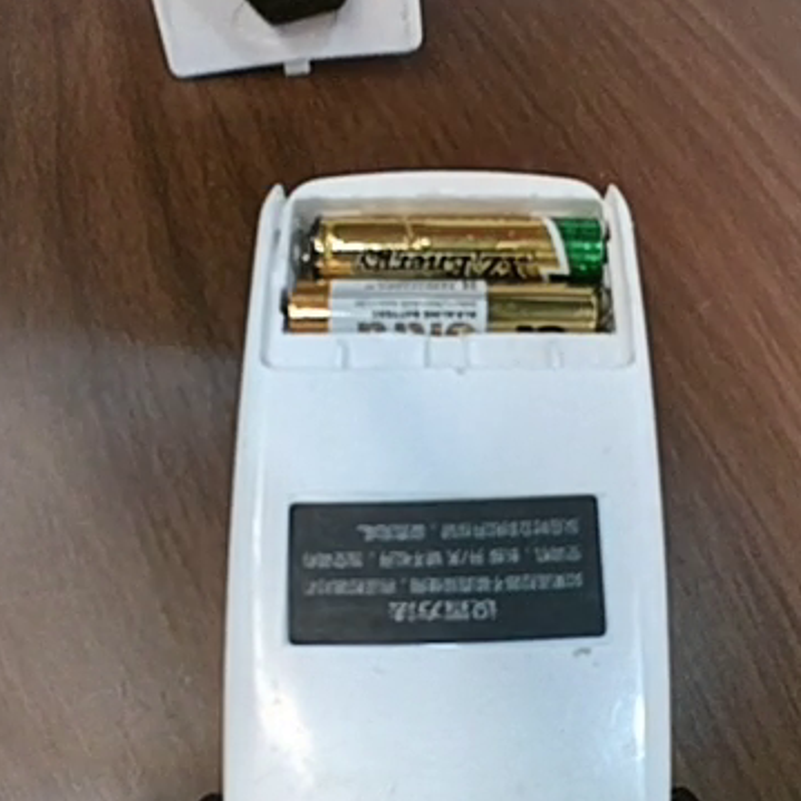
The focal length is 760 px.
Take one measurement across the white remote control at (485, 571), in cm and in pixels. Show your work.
Physical span ≈ 5.3 cm
Opposite edges: (228, 571), (666, 571)
Span in the image = 666 − 228 = 438 px
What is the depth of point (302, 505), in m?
0.089
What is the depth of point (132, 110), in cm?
12.7
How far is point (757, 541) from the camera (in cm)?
12.0
